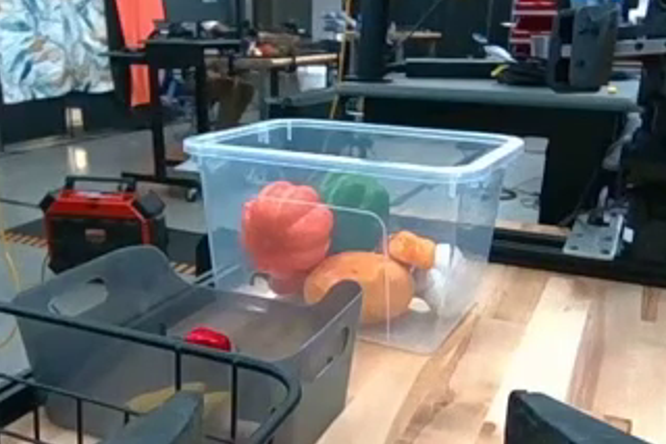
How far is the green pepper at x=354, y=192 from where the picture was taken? ~49.8 centimeters
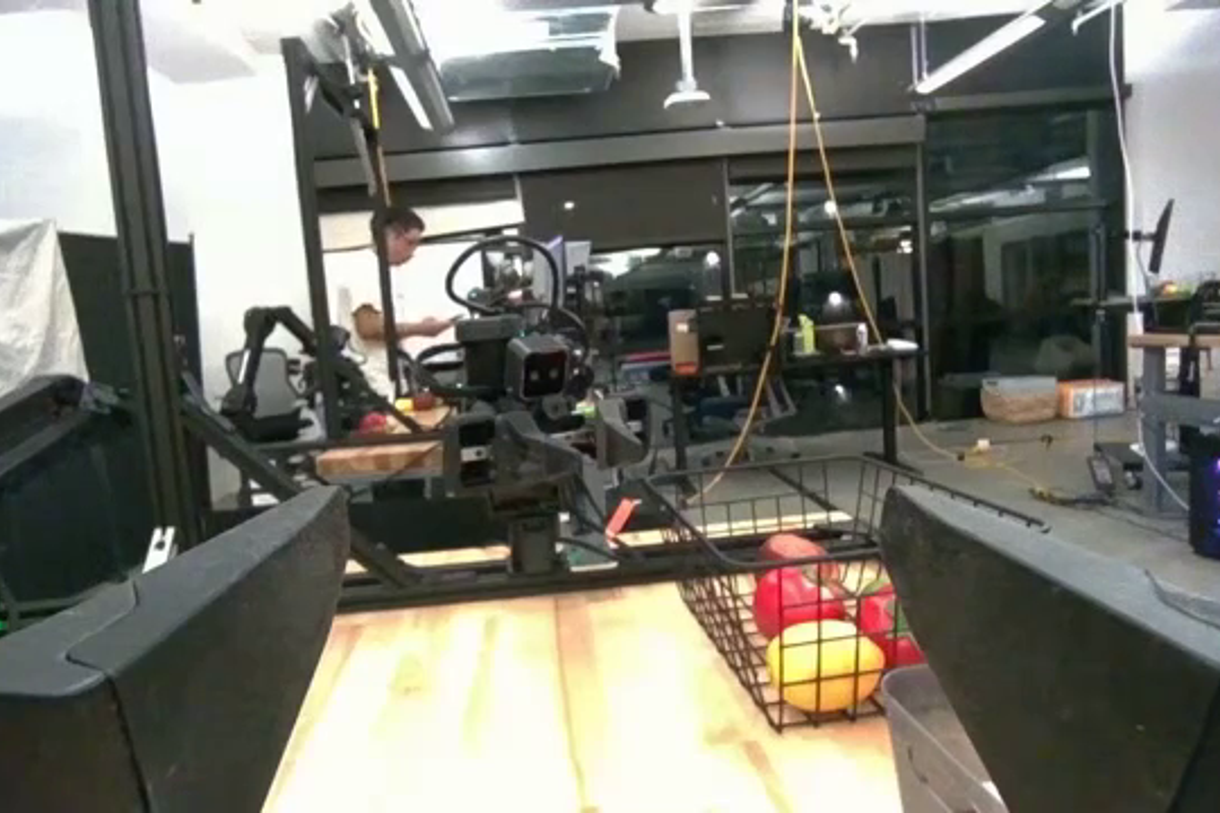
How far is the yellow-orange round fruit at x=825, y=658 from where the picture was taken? ~48.7 centimeters
